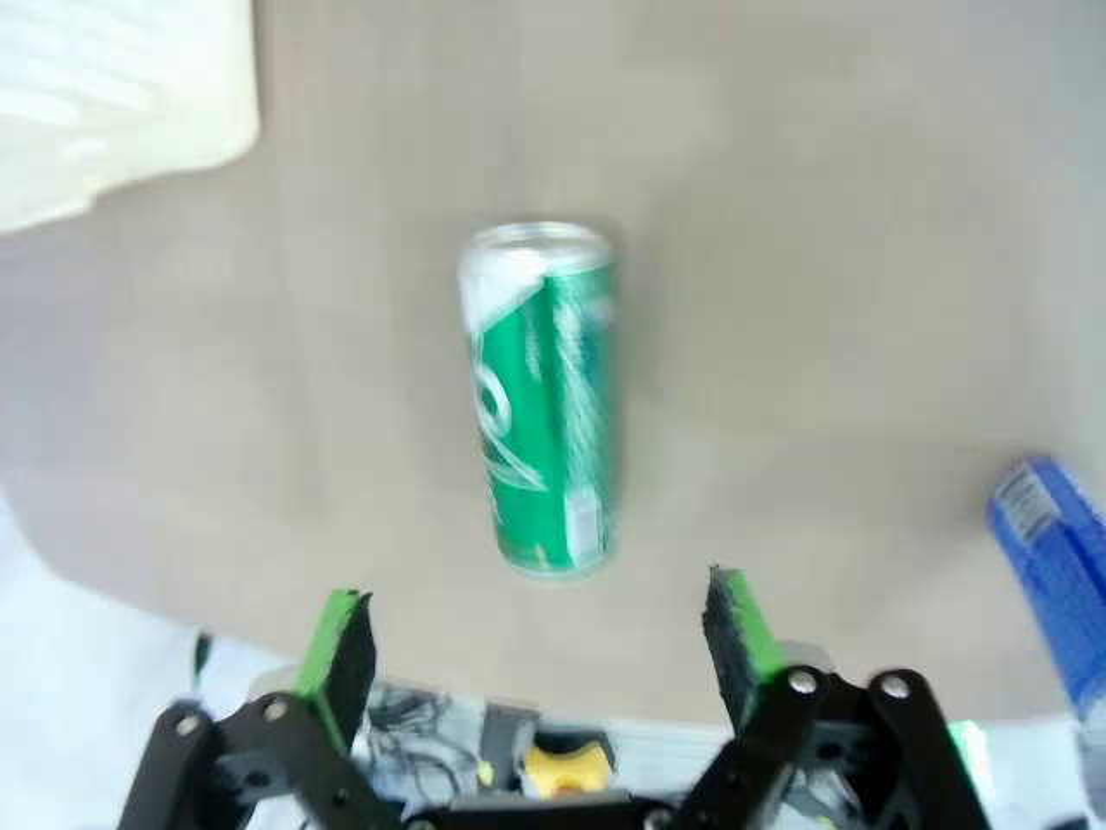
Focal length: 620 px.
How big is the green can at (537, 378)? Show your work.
Actual size ≈ 13.7 cm
Opposite edges: (536, 223), (539, 573)
Size in the image = √((539 - 536)² + (573 - 223)²) = 350 px
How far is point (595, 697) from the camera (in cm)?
36.4
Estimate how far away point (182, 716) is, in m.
0.085
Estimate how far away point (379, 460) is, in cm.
29.9
